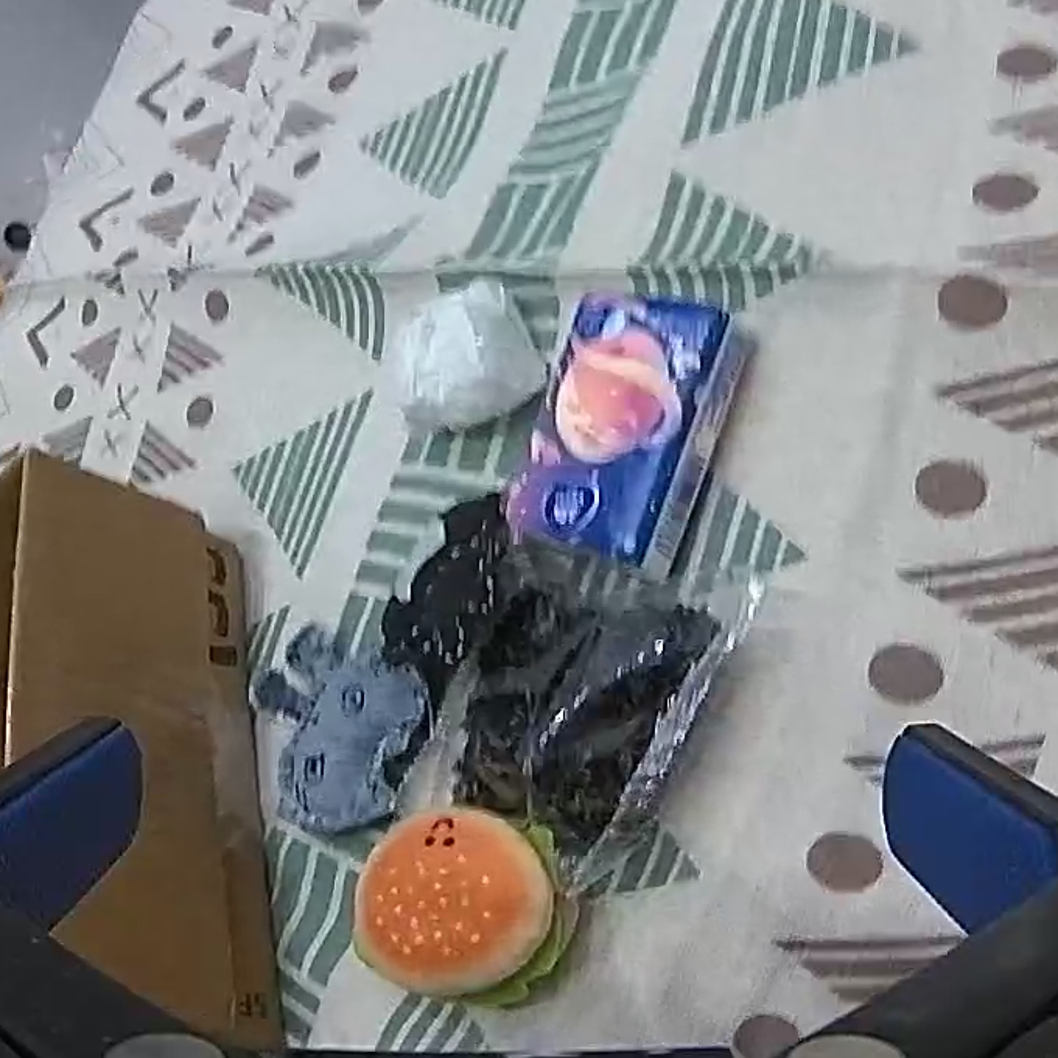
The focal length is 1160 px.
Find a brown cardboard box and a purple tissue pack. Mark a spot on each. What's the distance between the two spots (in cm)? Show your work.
Brown cardboard box: at (72, 601), depth ≈ 33.8 cm
Purple tissue pack: at (643, 375), depth ≈ 29.7 cm
Offset in the image plane ≈ 18.1 cm
Depth offset = 33.8 − 29.7 = 4.1 cm
Distance = √(offset in the image plane² + depth offset²) = √(18.1² + 4.1²) = 18.6 cm
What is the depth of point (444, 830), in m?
0.27
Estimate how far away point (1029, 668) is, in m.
0.23
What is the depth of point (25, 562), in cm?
33.3
